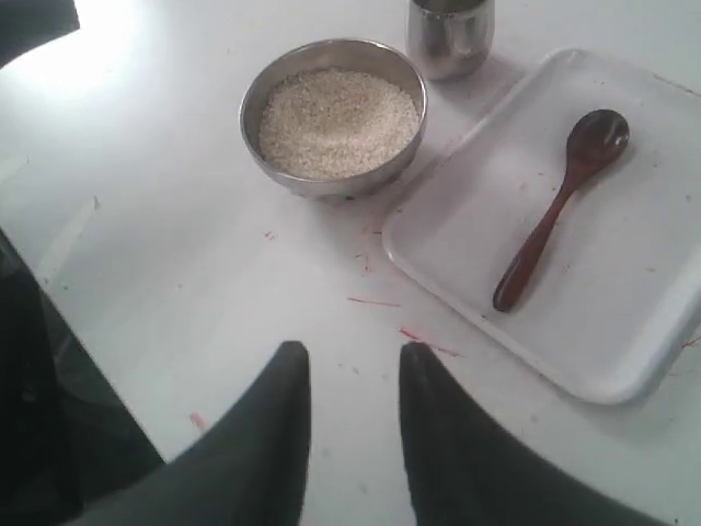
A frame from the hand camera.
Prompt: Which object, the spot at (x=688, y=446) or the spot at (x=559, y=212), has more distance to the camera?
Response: the spot at (x=559, y=212)

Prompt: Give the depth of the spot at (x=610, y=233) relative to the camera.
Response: roughly 40.4 cm

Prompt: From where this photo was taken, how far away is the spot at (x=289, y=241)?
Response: roughly 43.9 cm

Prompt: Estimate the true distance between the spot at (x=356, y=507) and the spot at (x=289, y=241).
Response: roughly 20.1 cm

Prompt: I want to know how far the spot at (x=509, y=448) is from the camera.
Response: roughly 7.5 cm

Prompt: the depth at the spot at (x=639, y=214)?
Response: roughly 41.0 cm

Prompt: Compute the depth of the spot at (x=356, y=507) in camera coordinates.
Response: roughly 33.2 cm

